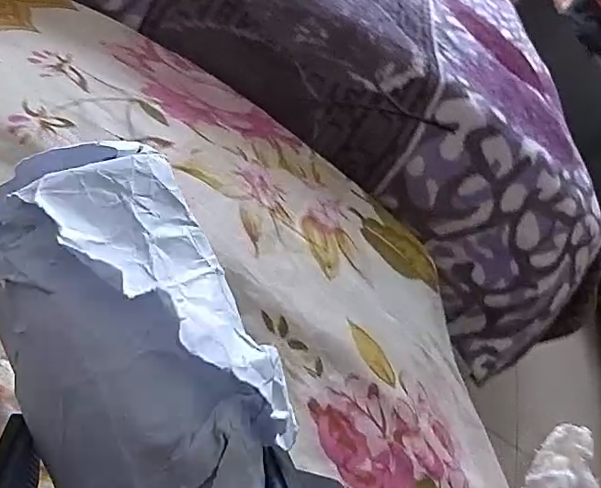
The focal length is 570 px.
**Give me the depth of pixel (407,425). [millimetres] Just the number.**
368

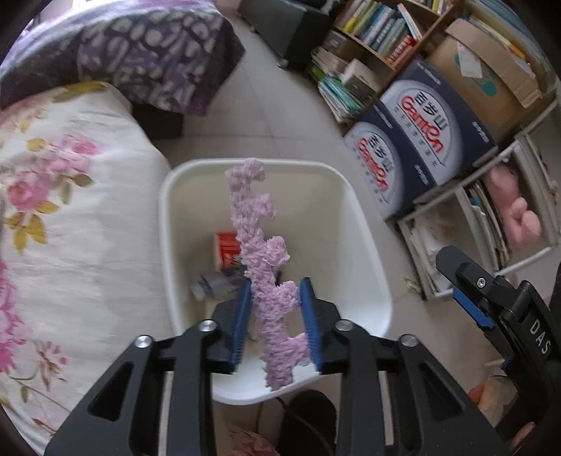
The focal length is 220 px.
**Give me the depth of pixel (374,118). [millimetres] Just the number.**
614

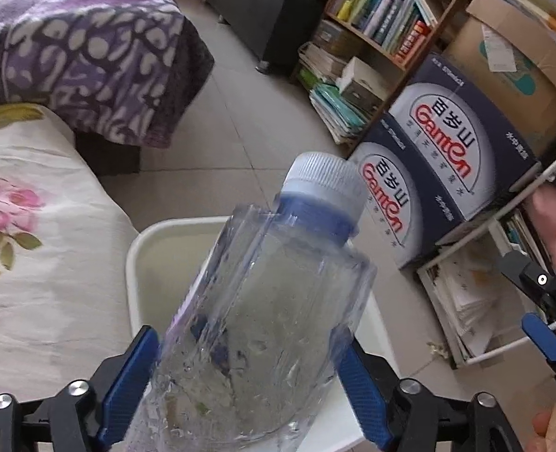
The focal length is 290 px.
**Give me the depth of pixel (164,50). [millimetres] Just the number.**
355

